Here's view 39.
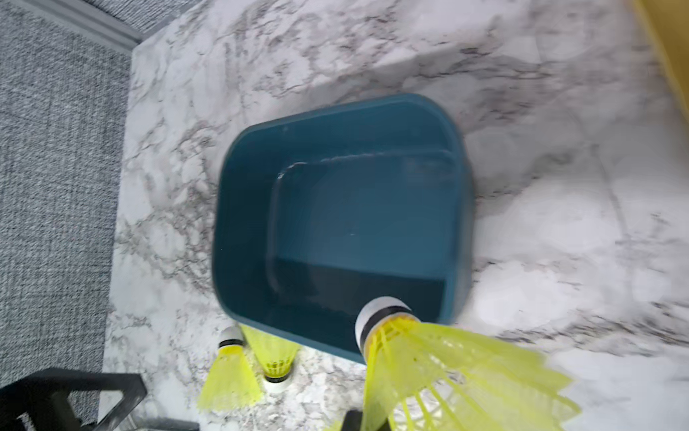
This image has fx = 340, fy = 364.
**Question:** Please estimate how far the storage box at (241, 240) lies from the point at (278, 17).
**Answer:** Roughly 25.7 centimeters.

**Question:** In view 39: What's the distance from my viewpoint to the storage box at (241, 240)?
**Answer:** The depth is 35.5 centimeters.

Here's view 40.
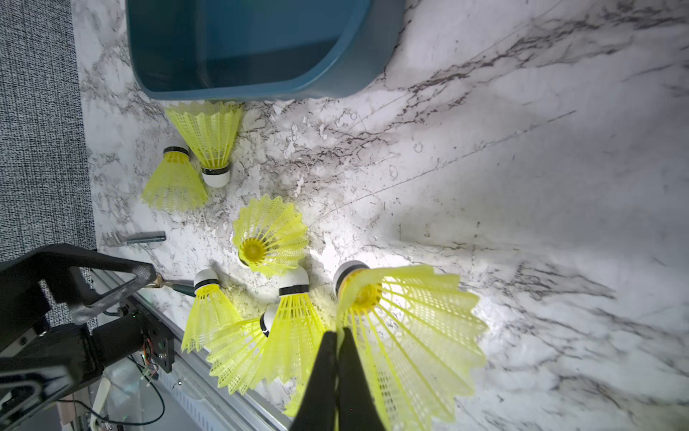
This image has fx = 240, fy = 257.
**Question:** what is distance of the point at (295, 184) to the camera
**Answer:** 22.0 centimeters.

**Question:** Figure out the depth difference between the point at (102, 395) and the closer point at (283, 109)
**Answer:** Just about 41.2 centimeters.

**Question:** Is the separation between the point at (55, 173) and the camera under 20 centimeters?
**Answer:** nope

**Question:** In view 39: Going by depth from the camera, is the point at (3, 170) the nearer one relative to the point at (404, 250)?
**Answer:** nope

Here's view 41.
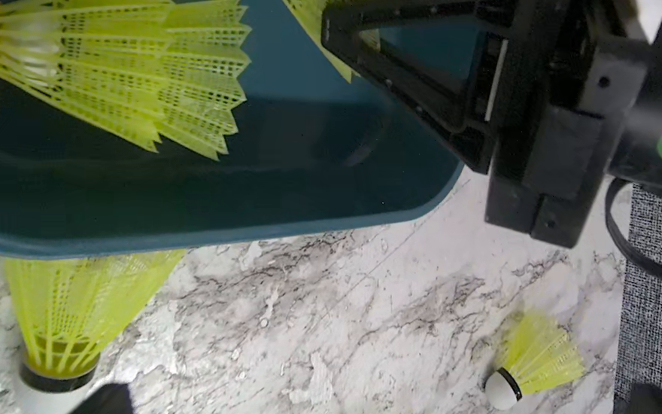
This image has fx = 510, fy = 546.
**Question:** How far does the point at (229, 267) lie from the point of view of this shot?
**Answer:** 26.8 centimeters from the camera.

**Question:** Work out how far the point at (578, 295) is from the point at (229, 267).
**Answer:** Estimated: 41.2 centimeters.

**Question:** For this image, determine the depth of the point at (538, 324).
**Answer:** It's 43.9 centimeters away.

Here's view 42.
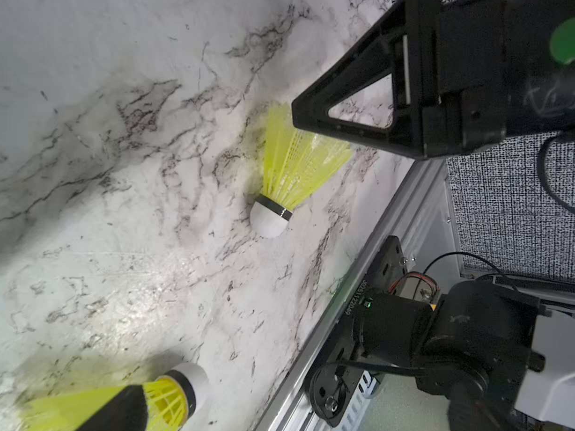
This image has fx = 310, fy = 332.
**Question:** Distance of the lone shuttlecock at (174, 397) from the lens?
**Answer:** Looks like 15.2 centimeters.

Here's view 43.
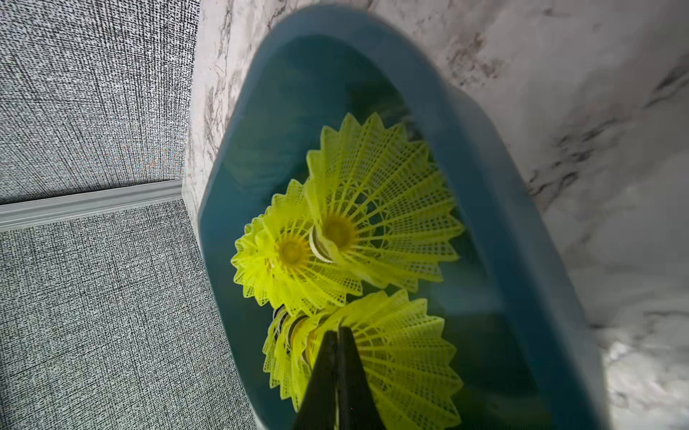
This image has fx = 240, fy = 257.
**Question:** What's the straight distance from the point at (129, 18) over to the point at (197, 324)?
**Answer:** About 60.0 centimeters apart.

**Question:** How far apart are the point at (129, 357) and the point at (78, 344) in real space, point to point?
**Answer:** Around 9.5 centimeters.

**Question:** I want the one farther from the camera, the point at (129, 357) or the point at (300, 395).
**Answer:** The point at (129, 357) is further away.

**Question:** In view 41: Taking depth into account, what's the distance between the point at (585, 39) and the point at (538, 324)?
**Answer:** ~35.8 centimeters

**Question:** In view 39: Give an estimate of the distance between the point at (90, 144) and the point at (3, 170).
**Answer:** That's roughly 13.8 centimeters.

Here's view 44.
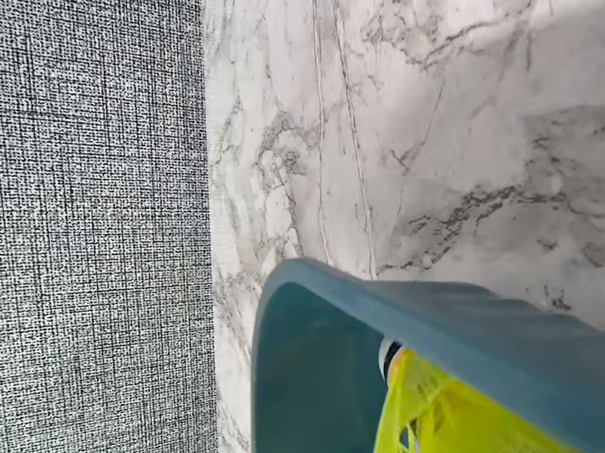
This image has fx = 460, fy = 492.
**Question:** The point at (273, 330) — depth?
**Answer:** I'd estimate 14.8 centimeters.

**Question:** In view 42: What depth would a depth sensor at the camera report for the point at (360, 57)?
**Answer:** I'd estimate 15.0 centimeters.

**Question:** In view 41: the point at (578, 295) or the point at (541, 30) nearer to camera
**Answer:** The point at (541, 30) is in front.

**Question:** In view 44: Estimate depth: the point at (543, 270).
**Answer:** About 12.0 centimeters from the camera.

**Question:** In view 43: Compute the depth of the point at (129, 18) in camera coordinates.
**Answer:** Looks like 30.1 centimeters.

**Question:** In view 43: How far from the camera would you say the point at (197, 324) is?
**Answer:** Estimated at 61.6 centimeters.

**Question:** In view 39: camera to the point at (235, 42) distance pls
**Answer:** It's 48.0 centimeters away.

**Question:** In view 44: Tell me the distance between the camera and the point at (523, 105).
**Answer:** Roughly 12.8 centimeters from the viewpoint.

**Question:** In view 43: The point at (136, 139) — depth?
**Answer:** I'd say 48.8 centimeters.

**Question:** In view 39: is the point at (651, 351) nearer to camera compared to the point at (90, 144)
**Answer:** yep

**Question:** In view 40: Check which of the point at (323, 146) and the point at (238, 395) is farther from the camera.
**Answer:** The point at (238, 395) lies farther out.

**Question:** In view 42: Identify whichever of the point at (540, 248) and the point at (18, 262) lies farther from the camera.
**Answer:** The more distant is the point at (540, 248).

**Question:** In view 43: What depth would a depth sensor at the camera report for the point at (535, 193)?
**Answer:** It's 8.3 centimeters away.

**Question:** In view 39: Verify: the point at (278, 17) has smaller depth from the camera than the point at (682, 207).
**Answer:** nope

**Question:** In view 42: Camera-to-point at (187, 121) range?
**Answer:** About 18.1 centimeters from the camera.

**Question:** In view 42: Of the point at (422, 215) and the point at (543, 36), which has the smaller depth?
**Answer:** The nearer one is the point at (543, 36).

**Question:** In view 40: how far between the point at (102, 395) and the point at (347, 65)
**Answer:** ~95.7 centimeters

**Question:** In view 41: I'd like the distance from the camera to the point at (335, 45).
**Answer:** Depth: 17.4 centimeters.

